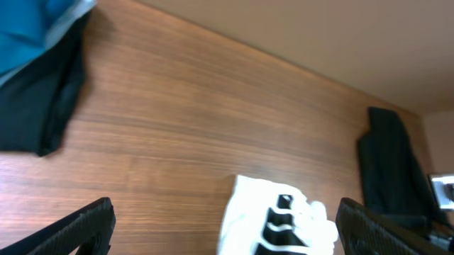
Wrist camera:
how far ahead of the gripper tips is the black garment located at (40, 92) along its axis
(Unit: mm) In the gripper's forward direction, the gap from the tips to the black garment located at (40, 92) measures 196 mm.
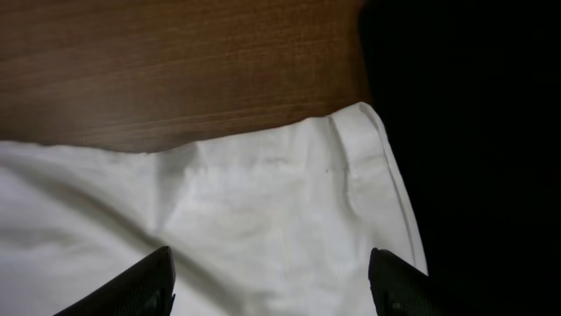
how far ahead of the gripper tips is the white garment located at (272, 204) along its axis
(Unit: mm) In the gripper's forward direction, the gap from the tips to the white garment located at (272, 204) measures 95 mm.
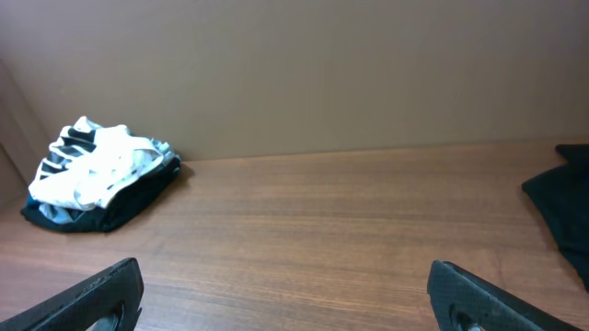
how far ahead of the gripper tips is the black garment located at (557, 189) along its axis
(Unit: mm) In the gripper's forward direction, the gap from the tips to the black garment located at (557, 189) measures 261 mm.
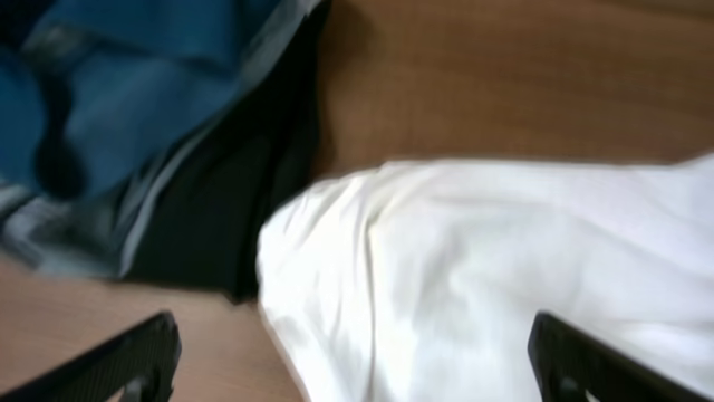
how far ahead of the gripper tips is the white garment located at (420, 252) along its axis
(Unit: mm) In the gripper's forward direction, the gap from the tips to the white garment located at (420, 252) measures 121 mm.
